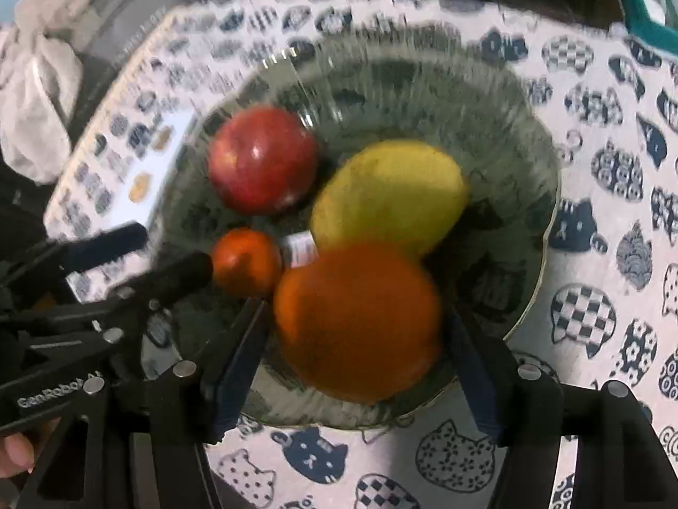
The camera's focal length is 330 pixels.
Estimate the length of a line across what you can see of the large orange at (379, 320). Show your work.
Real span ≈ 5.2 cm
Opposite edges: (279, 337), (440, 310)
Apparent span = √((440 - 279)² + (337 - 310)²) = 163 px
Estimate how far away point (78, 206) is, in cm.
31.9
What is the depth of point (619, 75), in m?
0.154
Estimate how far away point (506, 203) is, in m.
0.167
